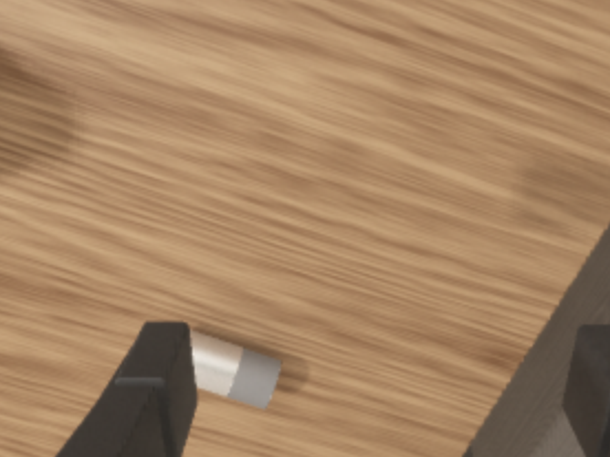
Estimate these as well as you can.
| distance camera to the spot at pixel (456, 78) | 25.9 cm |
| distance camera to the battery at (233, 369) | 31.2 cm |
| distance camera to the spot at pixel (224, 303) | 32.1 cm |
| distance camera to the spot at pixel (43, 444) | 38.1 cm |
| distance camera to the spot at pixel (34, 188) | 30.2 cm |
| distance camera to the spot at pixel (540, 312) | 30.6 cm |
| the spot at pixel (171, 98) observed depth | 27.5 cm |
